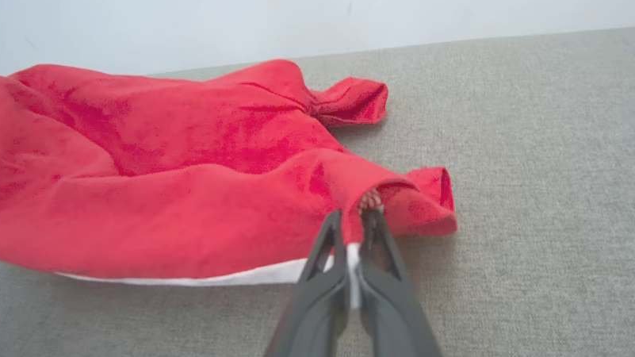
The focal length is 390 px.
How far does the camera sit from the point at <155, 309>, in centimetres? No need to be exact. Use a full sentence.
The point at <155, 309> lies at roughly 20 centimetres from the camera.
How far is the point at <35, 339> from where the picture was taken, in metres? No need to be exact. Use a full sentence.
In camera coordinates, the point at <35, 339> has a depth of 0.21 metres.
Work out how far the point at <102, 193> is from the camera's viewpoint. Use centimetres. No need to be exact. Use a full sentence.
The camera sees the point at <102, 193> at a depth of 18 centimetres.
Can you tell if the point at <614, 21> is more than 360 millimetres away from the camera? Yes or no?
Yes
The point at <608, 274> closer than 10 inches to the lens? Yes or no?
Yes
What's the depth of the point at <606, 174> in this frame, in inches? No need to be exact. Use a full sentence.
The point at <606, 174> sits 7 inches from the camera.
